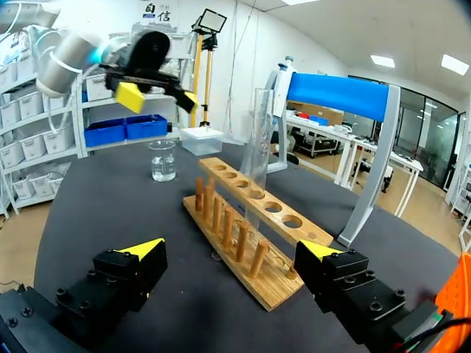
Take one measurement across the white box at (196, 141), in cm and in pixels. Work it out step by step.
Actual size ≈ 15.7 cm
Endpoints: (180, 143), (224, 139)
Size in the image = √((224 − 180)² + (143 − 139)²) = 44 px
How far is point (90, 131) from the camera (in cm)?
123.8
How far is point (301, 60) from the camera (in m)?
3.047
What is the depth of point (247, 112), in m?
2.853
